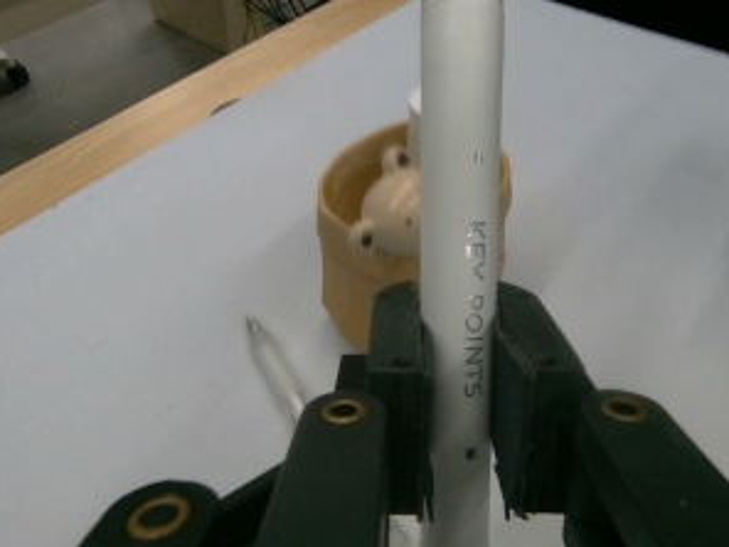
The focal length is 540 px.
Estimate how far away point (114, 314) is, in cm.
27.4
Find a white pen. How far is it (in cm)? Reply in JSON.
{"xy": [461, 247], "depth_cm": 8.6}
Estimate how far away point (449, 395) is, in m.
0.090
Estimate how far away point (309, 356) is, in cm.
25.1
